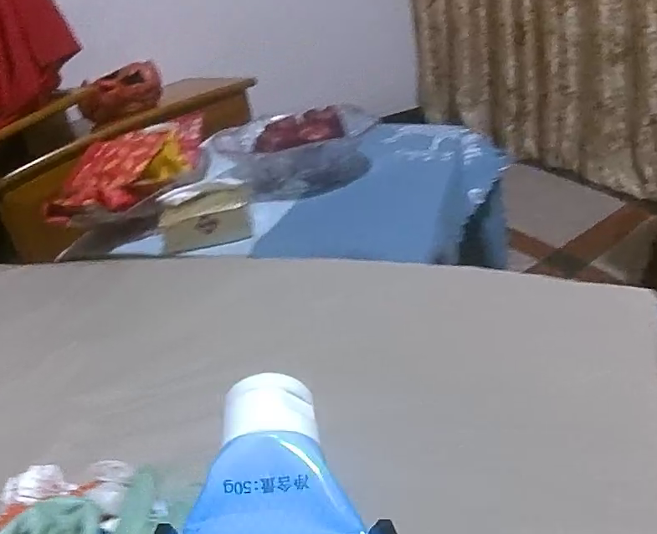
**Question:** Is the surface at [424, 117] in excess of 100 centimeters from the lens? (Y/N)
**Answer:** Y

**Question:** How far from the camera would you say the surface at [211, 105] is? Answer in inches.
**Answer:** 56.9

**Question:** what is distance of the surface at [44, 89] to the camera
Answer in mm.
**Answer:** 1135

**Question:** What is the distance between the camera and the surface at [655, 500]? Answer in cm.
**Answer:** 27.9

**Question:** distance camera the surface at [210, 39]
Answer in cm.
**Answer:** 183.6

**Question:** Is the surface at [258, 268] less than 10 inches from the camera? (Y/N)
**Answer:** N

